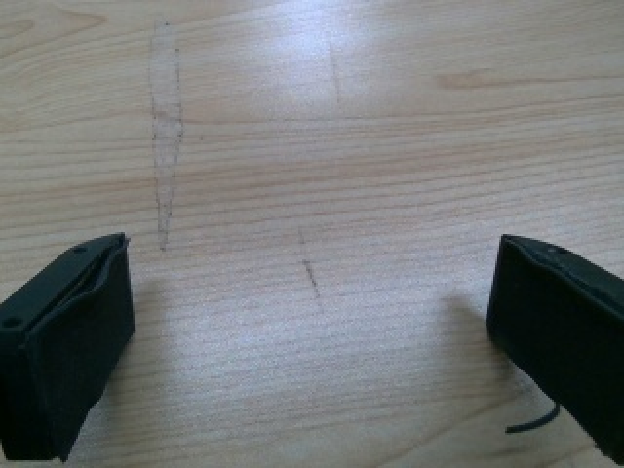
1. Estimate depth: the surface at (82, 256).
0.077 metres.
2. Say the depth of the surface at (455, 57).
0.148 metres.
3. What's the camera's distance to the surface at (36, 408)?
0.057 metres.
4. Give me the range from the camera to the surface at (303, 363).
0.098 metres.
